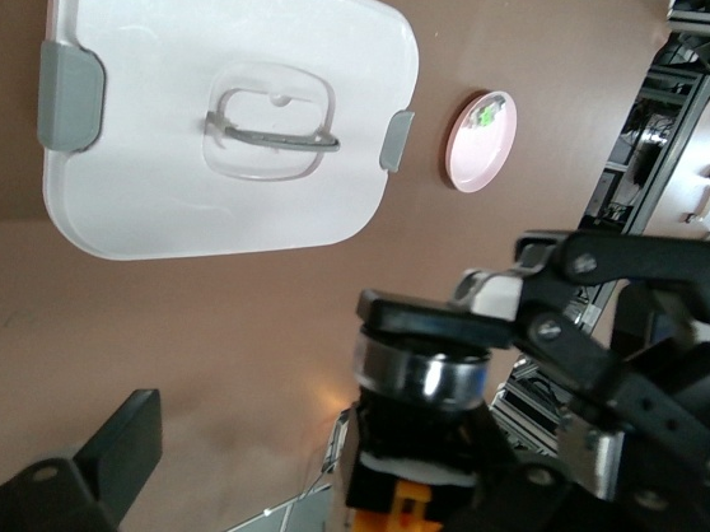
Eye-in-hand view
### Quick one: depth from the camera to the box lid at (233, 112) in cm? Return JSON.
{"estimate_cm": 38.4}

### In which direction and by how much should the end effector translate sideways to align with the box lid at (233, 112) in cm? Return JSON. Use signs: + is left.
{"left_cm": 7.1}

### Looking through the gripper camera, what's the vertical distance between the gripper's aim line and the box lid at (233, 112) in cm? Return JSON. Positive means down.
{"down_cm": -13.5}

